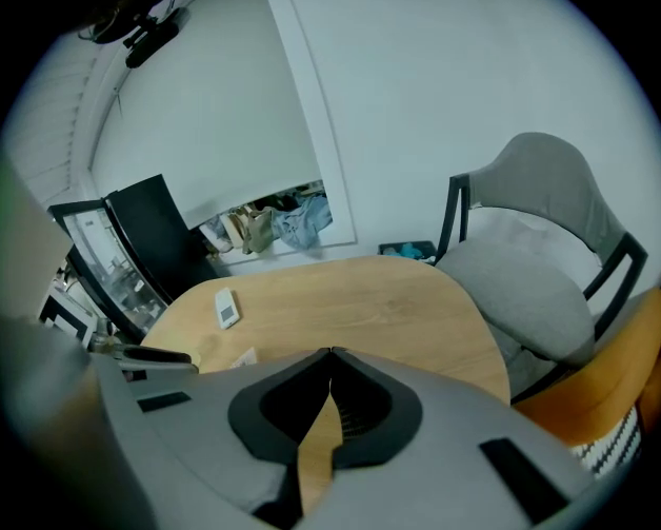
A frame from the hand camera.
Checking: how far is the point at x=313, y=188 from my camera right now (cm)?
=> About 103.8cm
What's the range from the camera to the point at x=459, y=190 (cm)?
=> About 33.6cm
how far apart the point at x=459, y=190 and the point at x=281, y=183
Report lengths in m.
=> About 0.917m
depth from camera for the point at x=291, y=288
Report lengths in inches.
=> About 15.6in
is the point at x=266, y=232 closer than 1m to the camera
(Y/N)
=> Y
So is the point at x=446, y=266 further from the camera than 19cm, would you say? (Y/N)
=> Y
